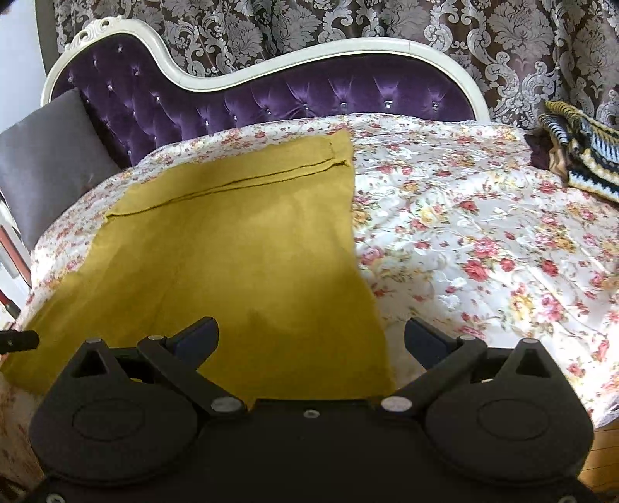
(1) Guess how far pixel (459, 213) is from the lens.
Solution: 27.6 cm
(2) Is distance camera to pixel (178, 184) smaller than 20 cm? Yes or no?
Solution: no
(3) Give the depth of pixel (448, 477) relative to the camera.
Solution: 3.4 cm
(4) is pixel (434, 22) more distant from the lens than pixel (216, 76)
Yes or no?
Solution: no
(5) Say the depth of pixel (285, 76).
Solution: 56.1 cm
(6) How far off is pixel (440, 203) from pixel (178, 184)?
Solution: 39.4 cm
